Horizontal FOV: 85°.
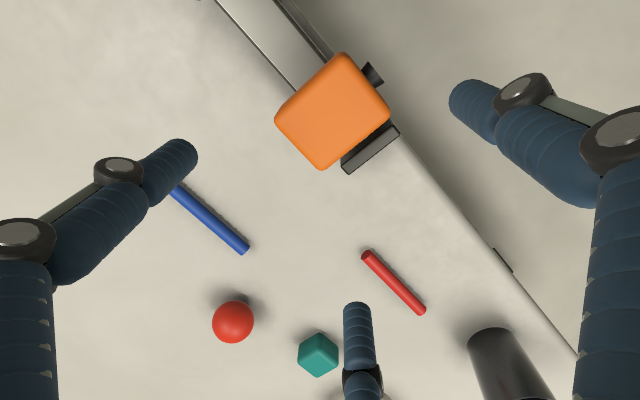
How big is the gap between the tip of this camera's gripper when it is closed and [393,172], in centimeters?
27.3

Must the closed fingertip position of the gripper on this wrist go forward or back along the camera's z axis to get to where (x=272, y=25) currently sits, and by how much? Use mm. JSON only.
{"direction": "forward", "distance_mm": 164}

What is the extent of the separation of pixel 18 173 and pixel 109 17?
242 millimetres

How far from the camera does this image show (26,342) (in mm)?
65

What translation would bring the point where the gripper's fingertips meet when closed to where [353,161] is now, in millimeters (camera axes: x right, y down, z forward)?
(29, -40, 199)

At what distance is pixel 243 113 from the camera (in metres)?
0.400

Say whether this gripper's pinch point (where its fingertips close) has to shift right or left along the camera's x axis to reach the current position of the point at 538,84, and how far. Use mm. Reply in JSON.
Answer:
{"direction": "right", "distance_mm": 53}

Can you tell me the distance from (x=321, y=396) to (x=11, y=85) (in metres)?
0.635

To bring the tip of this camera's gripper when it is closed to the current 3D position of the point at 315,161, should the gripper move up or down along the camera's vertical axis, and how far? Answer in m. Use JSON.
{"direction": "up", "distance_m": 0.035}

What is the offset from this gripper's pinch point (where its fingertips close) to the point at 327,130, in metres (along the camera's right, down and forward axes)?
(0.000, -0.060, 0.136)

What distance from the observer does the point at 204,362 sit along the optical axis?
594mm

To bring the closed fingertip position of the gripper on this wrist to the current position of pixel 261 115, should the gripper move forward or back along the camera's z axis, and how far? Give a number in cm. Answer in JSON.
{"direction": "forward", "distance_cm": 23.3}

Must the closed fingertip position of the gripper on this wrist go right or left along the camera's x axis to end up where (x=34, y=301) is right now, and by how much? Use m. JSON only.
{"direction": "left", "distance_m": 0.065}

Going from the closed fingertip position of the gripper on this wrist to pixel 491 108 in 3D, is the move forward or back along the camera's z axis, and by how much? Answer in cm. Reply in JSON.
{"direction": "back", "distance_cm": 6.0}

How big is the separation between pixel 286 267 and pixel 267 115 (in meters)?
0.215

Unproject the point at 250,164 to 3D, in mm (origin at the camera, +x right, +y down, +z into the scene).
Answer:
(-85, -43, 428)

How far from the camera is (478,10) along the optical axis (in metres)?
1.022

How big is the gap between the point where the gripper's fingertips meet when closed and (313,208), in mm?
285

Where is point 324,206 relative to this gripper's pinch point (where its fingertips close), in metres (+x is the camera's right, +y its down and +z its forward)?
(0.000, 0.008, 0.283)

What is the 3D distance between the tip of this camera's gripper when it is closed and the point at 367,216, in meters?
0.293
